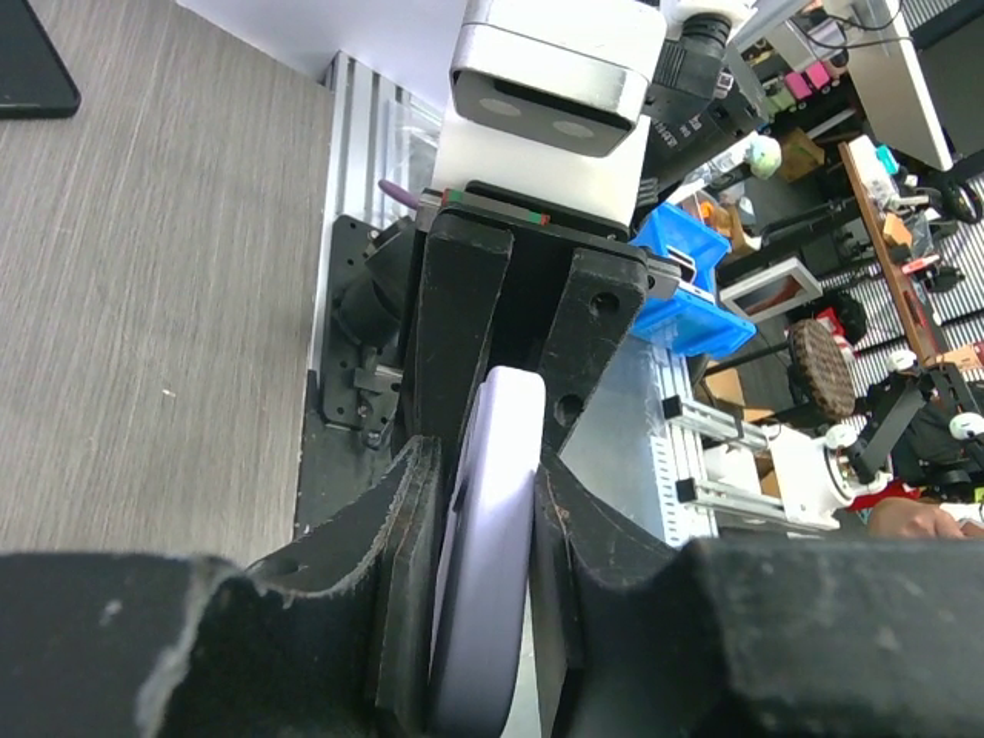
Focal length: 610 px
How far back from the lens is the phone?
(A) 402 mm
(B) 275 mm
A
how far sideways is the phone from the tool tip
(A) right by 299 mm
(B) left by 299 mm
B
